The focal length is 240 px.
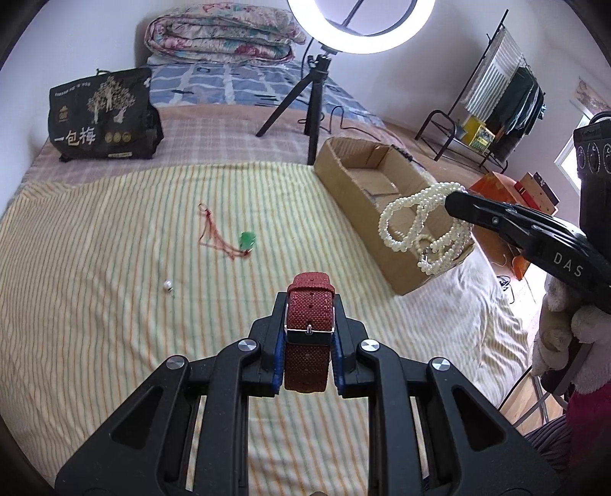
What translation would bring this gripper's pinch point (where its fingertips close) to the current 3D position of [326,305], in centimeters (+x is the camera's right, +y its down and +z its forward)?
(0.9, -0.8, -3.5)

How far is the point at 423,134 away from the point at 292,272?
2368 millimetres

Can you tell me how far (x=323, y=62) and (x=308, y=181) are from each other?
0.207m

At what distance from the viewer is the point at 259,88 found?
0.665m

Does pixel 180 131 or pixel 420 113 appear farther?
pixel 420 113

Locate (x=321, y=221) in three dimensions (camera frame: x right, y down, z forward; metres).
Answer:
(0.021, -0.027, 0.321)

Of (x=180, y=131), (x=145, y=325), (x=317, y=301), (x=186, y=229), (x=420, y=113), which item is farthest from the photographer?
(x=420, y=113)

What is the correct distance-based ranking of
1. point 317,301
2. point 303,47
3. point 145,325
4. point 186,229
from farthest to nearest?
point 303,47 > point 186,229 > point 145,325 > point 317,301

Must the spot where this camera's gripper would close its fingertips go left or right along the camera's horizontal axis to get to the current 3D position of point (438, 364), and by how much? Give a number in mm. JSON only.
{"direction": "right", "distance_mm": 45}

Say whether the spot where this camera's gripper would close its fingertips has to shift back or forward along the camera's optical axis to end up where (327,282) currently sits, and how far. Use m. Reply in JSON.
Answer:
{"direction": "back", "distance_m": 0.024}

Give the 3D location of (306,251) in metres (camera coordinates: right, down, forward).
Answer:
(-0.001, 0.013, 0.282)

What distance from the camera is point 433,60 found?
4.434 ft

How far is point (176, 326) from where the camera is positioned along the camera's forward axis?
0.185 metres

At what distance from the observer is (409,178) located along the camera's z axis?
0.404 meters

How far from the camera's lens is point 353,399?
0.190m

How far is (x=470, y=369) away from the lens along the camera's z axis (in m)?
0.240

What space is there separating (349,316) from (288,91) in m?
0.760

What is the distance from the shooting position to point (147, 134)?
26.8 cm

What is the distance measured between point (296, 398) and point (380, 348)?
0.151 m

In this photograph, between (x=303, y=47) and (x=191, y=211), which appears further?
(x=303, y=47)

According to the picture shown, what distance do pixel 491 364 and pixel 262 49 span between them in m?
1.323

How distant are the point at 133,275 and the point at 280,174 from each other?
0.252 m

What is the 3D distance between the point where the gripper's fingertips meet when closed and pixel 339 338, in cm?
4.8

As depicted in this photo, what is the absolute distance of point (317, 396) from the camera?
185mm

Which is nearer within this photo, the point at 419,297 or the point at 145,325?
the point at 145,325

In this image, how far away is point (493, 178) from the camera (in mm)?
1263

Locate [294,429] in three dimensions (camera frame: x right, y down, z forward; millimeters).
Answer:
(-10, 168, 159)
